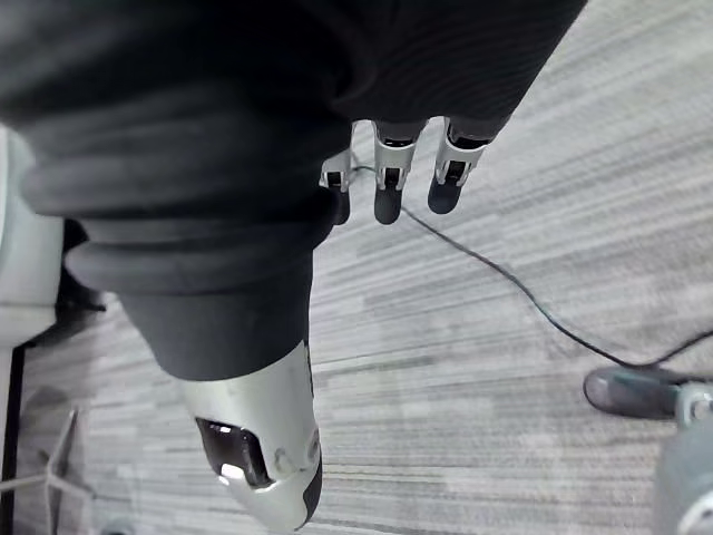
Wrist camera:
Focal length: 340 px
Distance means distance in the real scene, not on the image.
As the crow flies, the spot at x=311, y=244 to the spot at x=470, y=342 is 24 inches.
The spot at x=482, y=426 lies at roughly 22 inches from the camera.
The distance between the lens and the spot at x=697, y=260 is 18 inches.
The spot at x=587, y=363 is at a depth of 20 inches.
